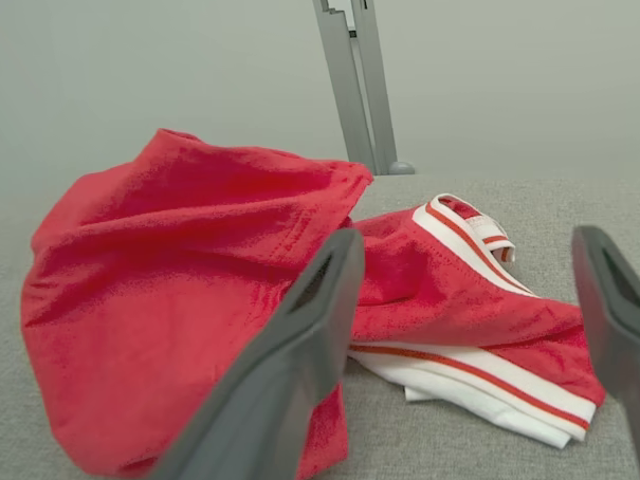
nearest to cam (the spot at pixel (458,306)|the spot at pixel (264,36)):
spot at pixel (458,306)
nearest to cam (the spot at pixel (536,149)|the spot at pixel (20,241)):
spot at pixel (20,241)
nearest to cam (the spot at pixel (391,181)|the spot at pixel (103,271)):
spot at pixel (103,271)
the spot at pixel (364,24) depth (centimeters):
70.1
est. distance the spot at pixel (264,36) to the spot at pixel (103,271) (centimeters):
56.7
